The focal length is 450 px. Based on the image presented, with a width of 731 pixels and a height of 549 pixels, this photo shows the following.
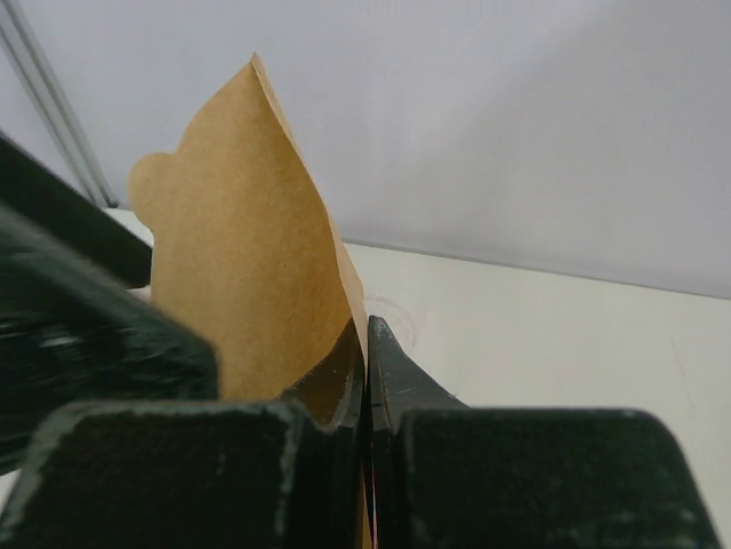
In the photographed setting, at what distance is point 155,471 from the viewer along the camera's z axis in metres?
0.032

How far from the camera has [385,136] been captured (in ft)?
1.857

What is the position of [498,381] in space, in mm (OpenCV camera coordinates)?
(149, 121, 520)

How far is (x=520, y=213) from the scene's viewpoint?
1.972 ft

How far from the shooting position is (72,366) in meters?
0.075

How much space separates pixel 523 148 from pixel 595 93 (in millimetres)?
94

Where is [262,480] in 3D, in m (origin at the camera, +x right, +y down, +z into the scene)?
(-0.008, 0.014, 0.031)

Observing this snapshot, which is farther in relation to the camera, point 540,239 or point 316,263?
point 540,239

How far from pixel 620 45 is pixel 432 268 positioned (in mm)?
341

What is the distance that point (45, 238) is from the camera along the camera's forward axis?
0.069m

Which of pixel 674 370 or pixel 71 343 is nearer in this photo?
pixel 71 343

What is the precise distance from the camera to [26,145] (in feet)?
2.063

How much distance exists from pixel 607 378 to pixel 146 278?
521 mm

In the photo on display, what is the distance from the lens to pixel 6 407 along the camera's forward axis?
0.071 m

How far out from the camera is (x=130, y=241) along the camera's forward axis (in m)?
0.161

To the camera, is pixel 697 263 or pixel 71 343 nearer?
pixel 71 343

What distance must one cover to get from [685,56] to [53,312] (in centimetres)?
55.3
